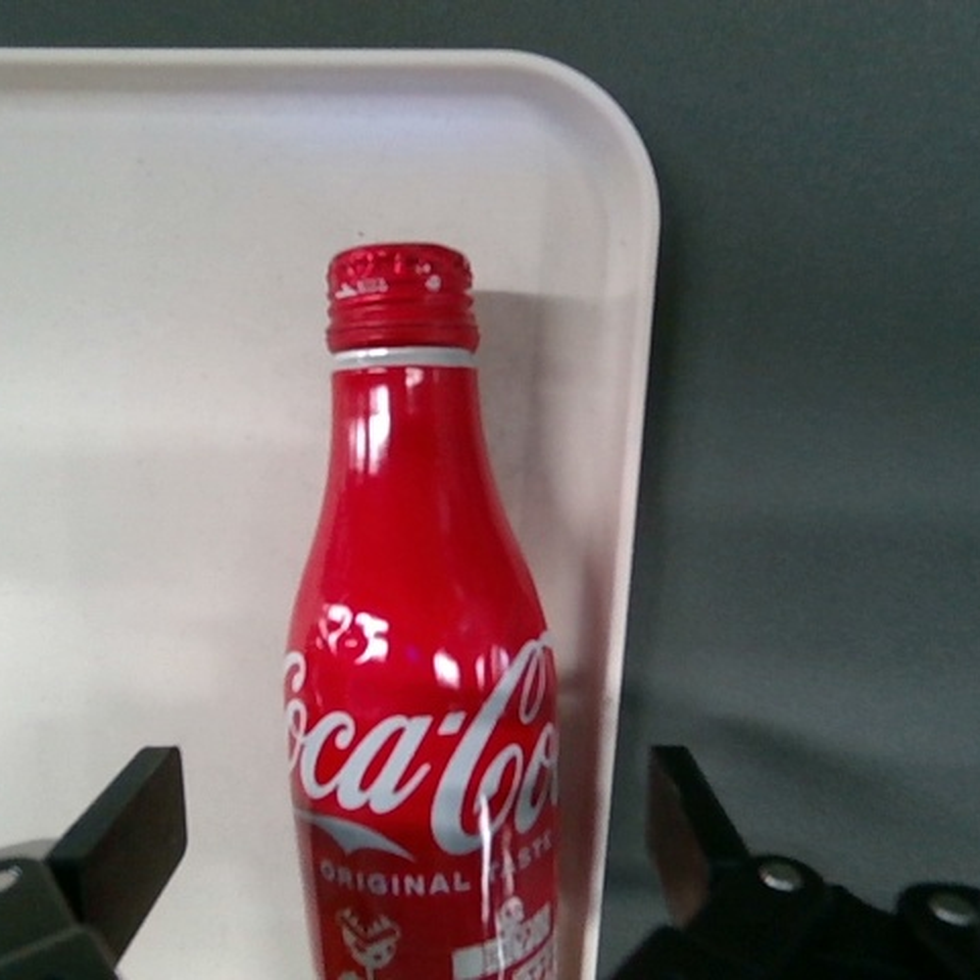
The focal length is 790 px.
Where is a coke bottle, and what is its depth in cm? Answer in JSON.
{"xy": [429, 674], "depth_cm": 13.3}
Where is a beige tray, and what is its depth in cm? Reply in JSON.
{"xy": [60, 409], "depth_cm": 19.6}
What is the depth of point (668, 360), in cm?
17.8
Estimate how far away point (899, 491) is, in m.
0.173
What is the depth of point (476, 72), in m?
0.173
